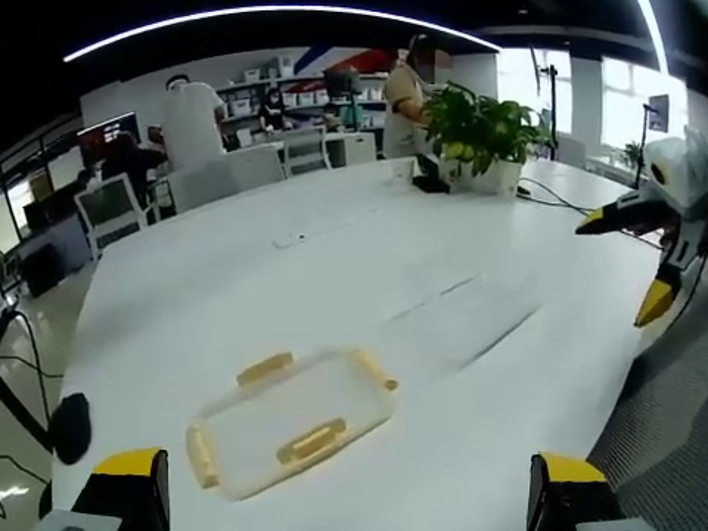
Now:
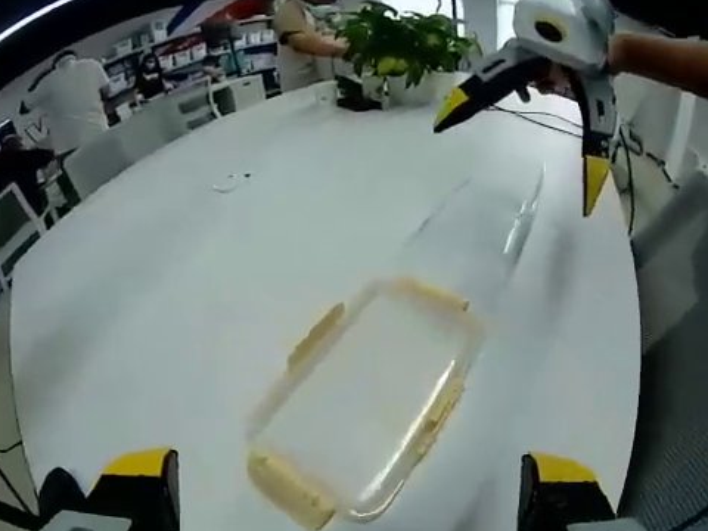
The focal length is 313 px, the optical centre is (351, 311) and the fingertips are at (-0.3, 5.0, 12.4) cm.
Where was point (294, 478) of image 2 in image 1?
[203, 448]
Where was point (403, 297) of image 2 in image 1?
[349, 364]
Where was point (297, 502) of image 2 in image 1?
[198, 464]
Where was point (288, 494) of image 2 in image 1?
[196, 457]
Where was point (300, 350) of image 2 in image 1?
[246, 375]
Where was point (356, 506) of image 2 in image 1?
[234, 488]
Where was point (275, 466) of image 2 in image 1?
[198, 437]
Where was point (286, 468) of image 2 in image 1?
[203, 441]
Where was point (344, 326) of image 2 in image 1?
[293, 372]
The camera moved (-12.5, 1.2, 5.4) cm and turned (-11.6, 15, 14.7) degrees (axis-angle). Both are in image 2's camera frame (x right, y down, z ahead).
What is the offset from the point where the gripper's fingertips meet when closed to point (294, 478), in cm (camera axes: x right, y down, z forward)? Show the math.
In image 1: (203, 448)
Lens distortion: too large to triangulate
Depth ≈ 17.0 cm
Right of the camera ≈ -3.5 cm
Down from the camera ≈ 10.2 cm
From the fingertips = (right, down, depth) − fingertips = (-3.5, 10.2, 17.0) − (-0.3, 5.0, 12.4) = (-3.2, 5.2, 4.6) cm
Would the fingertips close on that exact spot? no
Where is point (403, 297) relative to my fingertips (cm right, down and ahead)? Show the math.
In image 1: (349, 364)
Lens distortion: small
With the camera's turn undone = (349, 364) rotated by (11.6, -15, -14.7) degrees = (272, 311)
Parallax in x = 272 − 403 = -131 px
Pixels from centre = 272 − 351 = -79 px
Depth = (focal length × move right − pixels from centre × move ahead) ÷ parallax = (313 × (-12.5) − (-79) × 5.4) ÷ (-131) = (-3912.5 − (-426.6)) ÷ (-131) = -3485.9 ÷ (-131) = 26.6 cm
Right of the camera = (x − centre x) × depth ÷ focal length = (403 − 351) × 26.6 ÷ 313 = 4.4 cm
Down from the camera = (y − centre y) × depth ÷ focal length = (297 − 311) × 26.6 ÷ 313 = -1.2 cm
From the fingertips = (right, down, depth) − fingertips = (4.4, -1.2, 26.6) − (-0.3, 5.0, 12.4) = (4.7, -6.2, 14.2) cm
Would the fingertips close on that exact spot? no
